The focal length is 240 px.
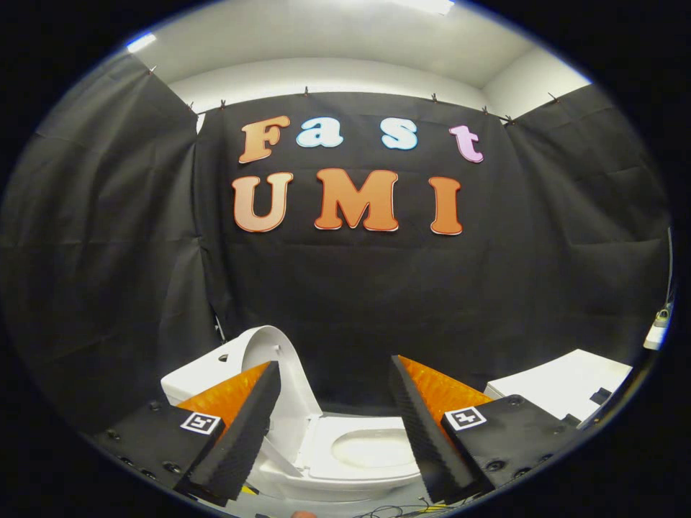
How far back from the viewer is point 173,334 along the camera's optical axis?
927 millimetres

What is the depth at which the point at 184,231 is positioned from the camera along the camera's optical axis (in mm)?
1059

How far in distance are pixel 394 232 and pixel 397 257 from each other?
13.5 centimetres

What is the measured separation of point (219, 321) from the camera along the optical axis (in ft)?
3.716

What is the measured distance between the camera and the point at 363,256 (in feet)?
3.642

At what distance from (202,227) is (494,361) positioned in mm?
1908

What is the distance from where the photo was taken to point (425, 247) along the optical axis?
3.620 feet

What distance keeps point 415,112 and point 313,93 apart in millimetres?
657

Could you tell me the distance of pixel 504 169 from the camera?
3.623ft

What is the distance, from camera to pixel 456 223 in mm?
1102

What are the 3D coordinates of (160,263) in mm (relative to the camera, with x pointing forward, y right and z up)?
(928, -931, -15)

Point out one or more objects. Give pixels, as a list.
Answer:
- toilet lid [291,391]
- white ceiling [329,43]
- tank [196,374]
- seat [366,450]
- pale floor [329,507]

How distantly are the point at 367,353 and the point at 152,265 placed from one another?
1220 mm

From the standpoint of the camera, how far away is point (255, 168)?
1145mm

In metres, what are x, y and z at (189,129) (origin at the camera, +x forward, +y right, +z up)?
(1.033, -0.975, 0.967)
